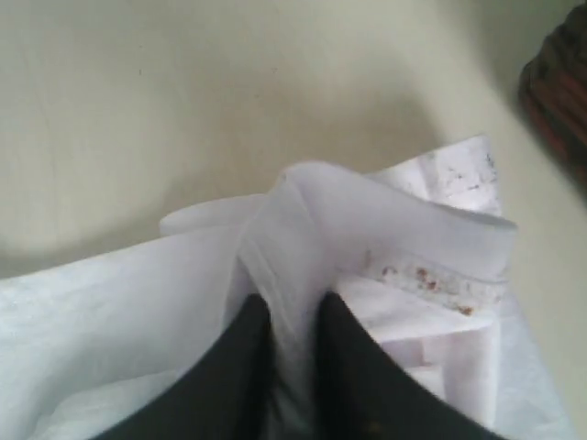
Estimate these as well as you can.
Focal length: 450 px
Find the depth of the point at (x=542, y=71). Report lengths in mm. The point at (x=542, y=71) sits about 192 millimetres away.
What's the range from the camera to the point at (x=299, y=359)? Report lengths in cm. Looks like 9.9 centimetres.
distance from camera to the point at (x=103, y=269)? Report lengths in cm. Close to 18.1 centimetres.
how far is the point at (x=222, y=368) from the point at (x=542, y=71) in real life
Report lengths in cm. Close to 18.3 centimetres.
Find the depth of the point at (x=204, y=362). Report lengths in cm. Roughly 8.3 centimetres from the viewpoint.
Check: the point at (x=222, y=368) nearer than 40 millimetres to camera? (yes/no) No.
